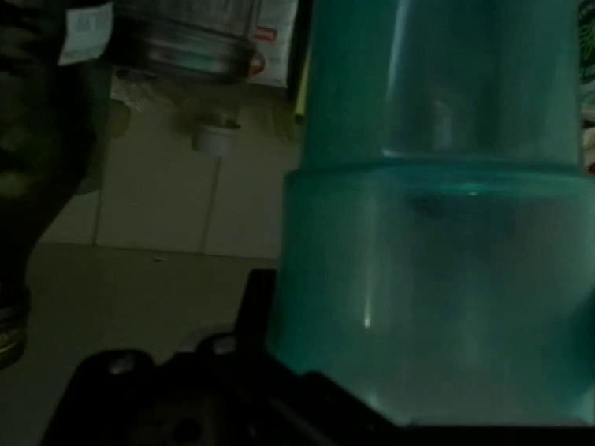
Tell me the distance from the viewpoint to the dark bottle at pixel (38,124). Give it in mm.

Maybe 163mm.

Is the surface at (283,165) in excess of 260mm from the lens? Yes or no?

yes

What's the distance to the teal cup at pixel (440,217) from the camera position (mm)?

Maybe 126mm.

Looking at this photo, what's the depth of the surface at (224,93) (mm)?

That's 394mm.

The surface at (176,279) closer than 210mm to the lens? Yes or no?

no

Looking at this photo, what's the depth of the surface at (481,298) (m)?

About 0.127m.

